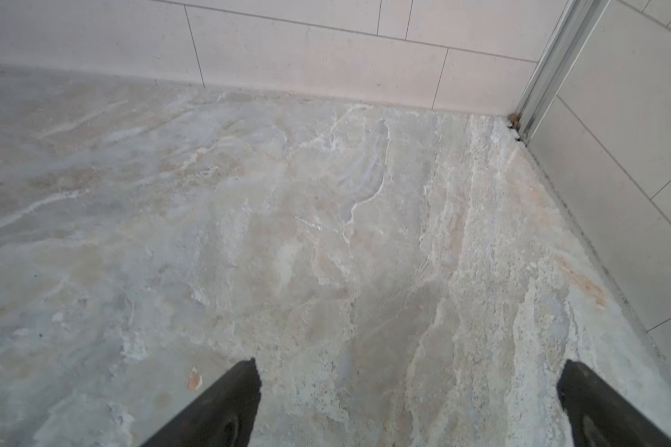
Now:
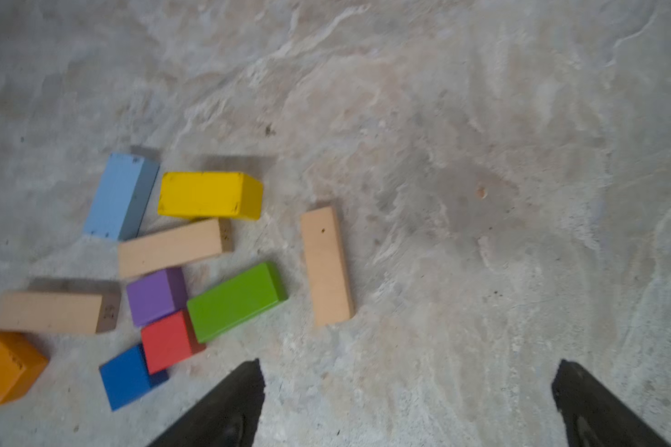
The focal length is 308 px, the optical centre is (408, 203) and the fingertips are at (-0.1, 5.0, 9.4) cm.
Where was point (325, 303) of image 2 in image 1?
out of view
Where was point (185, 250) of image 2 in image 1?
out of view
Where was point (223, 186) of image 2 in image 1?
out of view
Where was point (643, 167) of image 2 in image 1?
[388, 310]
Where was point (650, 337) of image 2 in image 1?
out of view
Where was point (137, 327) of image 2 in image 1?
out of view
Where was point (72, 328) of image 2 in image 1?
out of view
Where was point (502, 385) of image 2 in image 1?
out of view
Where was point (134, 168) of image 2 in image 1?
out of view
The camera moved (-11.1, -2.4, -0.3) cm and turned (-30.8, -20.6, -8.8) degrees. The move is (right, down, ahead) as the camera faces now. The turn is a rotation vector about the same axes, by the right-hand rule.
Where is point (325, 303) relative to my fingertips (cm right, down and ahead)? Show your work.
In image 1: out of view, so can't triangulate
Depth ~ 21.2 cm
Right of the camera ~ -5.7 cm
Down from the camera ~ 6.4 cm
From the fingertips = (right, down, depth) - fingertips = (-5.7, 6.4, 21.2) - (-0.1, 5.0, 9.4) = (-5.6, 1.4, 11.8) cm
Between the fingers? no
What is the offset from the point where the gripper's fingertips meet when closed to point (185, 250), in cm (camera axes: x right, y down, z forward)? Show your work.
In image 1: out of view, so can't triangulate
Depth ~ 22.1 cm
Right of the camera ~ -16.0 cm
Down from the camera ~ 3.0 cm
From the fingertips = (right, down, depth) - fingertips = (-16.0, 3.0, 22.1) - (-0.1, 5.0, 9.4) = (-15.9, -2.0, 12.7) cm
Between the fingers? no
